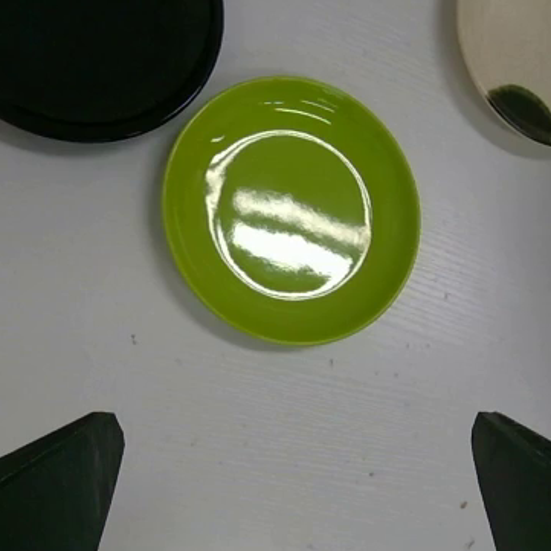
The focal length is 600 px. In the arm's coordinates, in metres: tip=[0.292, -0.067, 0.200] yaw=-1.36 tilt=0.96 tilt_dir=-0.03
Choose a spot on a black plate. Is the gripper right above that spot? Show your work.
Black plate: pixel (70, 61)
Spot straight below the gripper: (192, 400)
Error right in the image ≈ -0.064 m
Error up in the image ≈ 0.173 m
Image right, in the arm's axes = (cos(yaw), sin(yaw)) = (cos(-1.36), sin(-1.36)) = (0.209, -0.978)
Image up, in the arm's axes = (-sin(yaw), cos(yaw)) = (0.978, 0.209)
Move = error right * image right + error up * image up = -0.064 * (0.209, -0.978) + 0.173 * (0.978, 0.209) = (0.156, 0.099) m
New position = tip + move = (0.292, -0.067) + (0.156, 0.099) = (0.448, 0.032) m
Distance to move = sqrt(0.156^2 + 0.099^2) = 0.185 m
Lined up (within 0.02 m)? 0.185 >= 0.02, so no
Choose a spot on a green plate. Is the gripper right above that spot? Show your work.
Green plate: pixel (293, 214)
Spot straight below the gripper: (192, 400)
Error right in the image ≈ 0.056 m
Error up in the image ≈ 0.107 m
Image right, in the arm's axes = (cos(yaw), sin(yaw)) = (cos(-1.36), sin(-1.36)) = (0.209, -0.978)
Image up, in the arm's axes = (-sin(yaw), cos(yaw)) = (0.978, 0.209)
Move = error right * image right + error up * image up = 0.056 * (0.209, -0.978) + 0.107 * (0.978, 0.209) = (0.116, -0.032) m
New position = tip + move = (0.292, -0.067) + (0.116, -0.032) = (0.408, -0.099) m
Distance to move = sqrt(0.116^2 + (-0.032)^2) = 0.120 m
Lined up (within 0.02 m)? 0.120 >= 0.02, so no
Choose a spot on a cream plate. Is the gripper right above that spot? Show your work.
Cream plate: pixel (545, 46)
Spot straight below the gripper: (192, 400)
Error right in the image ≈ 0.236 m
Error up in the image ≈ 0.239 m
Image right, in the arm's axes = (cos(yaw), sin(yaw)) = (cos(-1.36), sin(-1.36)) = (0.209, -0.978)
Image up, in the arm's axes = (-sin(yaw), cos(yaw)) = (0.978, 0.209)
Move = error right * image right + error up * image up = 0.236 * (0.209, -0.978) + 0.239 * (0.978, 0.209) = (0.283, -0.181) m
New position = tip + move = (0.292, -0.067) + (0.283, -0.181) = (0.575, -0.248) m
Distance to move = sqrt(0.283^2 + (-0.181)^2) = 0.336 m
Lined up (within 0.02 m)? 0.336 >= 0.02, so no
